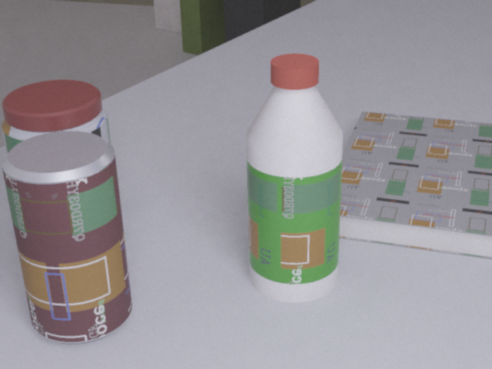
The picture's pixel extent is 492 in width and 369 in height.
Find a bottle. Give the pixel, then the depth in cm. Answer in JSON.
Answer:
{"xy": [294, 186], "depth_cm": 49.0}

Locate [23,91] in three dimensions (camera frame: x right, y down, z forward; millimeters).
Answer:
(-172, -72, 607)

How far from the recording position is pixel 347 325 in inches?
20.03

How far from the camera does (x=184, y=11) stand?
3.068m

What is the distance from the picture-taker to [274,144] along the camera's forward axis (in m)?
0.483

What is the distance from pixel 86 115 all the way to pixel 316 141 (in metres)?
0.191

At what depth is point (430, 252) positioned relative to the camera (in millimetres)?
582

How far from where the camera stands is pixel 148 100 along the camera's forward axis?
0.864m

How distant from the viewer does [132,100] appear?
2.839ft

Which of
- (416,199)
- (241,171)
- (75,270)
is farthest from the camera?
(241,171)

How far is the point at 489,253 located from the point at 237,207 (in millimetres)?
201

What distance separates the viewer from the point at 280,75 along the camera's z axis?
0.476 meters

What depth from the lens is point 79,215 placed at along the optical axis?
45.4cm

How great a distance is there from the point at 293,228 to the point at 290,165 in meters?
0.045

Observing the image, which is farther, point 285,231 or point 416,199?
point 416,199

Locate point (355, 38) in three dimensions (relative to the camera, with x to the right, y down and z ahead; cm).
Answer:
(14.5, -19.3, 104.0)

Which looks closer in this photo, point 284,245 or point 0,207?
point 284,245

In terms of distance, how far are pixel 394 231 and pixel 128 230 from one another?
0.677ft
